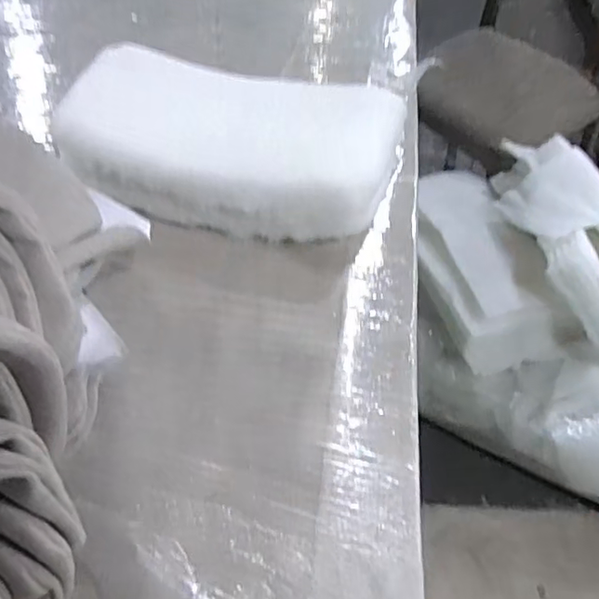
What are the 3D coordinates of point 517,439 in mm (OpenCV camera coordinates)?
(447, 287, 1212)

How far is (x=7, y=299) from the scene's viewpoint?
1.416ft

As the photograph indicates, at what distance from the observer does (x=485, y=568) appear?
126.2cm

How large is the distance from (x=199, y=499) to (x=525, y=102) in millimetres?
1293

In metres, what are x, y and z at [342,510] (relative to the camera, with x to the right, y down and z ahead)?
(0.045, 0.217, 0.610)

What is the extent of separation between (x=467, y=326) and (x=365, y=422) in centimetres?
54.5

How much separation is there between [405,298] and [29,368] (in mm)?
505

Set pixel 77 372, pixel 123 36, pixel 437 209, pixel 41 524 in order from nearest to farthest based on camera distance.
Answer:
pixel 41 524
pixel 77 372
pixel 123 36
pixel 437 209

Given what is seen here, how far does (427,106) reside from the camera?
1.492 meters

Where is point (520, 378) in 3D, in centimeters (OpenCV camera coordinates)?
(47.5, 16.9, 127.0)

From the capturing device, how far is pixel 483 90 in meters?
1.507

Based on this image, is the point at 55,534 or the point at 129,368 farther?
the point at 129,368

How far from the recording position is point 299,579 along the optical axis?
563 millimetres

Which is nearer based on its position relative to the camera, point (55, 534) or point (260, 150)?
point (55, 534)

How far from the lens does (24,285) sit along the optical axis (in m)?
0.436

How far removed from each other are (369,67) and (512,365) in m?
0.710

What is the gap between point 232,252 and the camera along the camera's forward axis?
2.587 feet

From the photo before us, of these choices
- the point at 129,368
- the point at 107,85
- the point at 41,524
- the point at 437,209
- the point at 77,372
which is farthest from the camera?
the point at 437,209

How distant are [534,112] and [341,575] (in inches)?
51.78

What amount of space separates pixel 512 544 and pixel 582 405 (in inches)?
14.43

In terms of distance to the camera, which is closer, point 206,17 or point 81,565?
point 81,565

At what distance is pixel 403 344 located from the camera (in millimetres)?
744

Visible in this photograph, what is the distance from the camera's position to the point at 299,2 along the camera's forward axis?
118.1 cm
